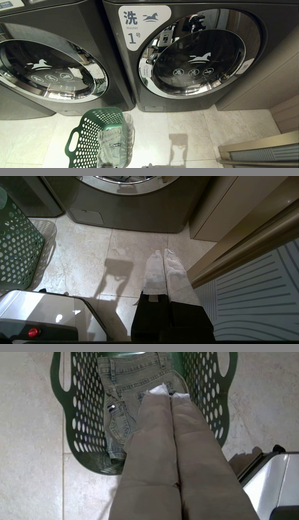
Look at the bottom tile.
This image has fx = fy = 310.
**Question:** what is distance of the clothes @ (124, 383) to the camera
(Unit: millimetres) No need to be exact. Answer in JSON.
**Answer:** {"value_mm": 736}

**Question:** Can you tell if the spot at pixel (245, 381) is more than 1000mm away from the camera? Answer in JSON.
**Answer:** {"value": false}

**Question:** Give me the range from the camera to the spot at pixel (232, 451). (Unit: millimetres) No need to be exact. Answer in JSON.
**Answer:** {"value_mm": 801}

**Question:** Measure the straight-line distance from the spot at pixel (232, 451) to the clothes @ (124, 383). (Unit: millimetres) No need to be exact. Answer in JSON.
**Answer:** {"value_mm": 326}

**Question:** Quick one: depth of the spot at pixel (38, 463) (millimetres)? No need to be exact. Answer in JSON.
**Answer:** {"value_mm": 787}

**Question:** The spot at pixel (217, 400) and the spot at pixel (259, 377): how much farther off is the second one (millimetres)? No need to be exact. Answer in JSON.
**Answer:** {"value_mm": 286}

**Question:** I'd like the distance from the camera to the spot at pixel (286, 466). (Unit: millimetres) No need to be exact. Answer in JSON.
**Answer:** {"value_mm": 539}

